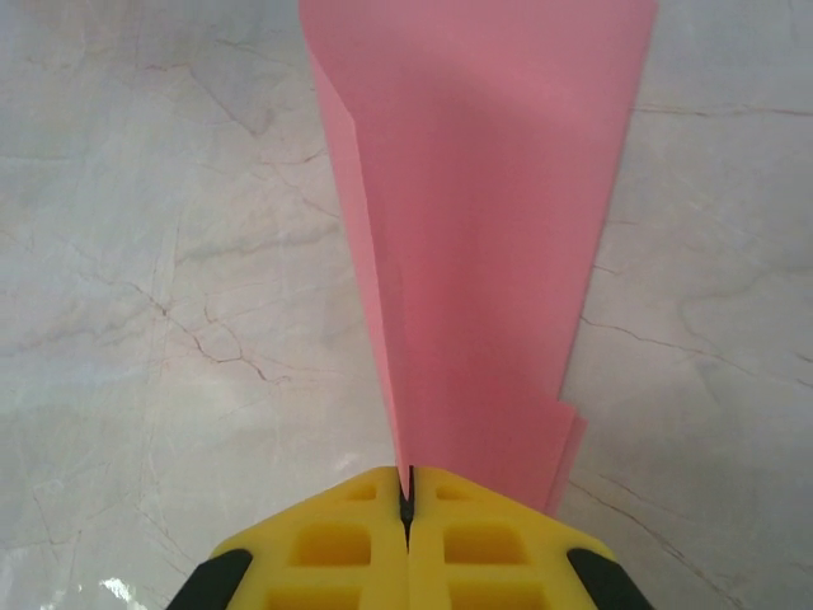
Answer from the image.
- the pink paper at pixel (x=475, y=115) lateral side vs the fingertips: Right.
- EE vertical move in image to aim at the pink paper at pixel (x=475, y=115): Up.
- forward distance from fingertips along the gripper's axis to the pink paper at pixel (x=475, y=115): 2.8 inches.
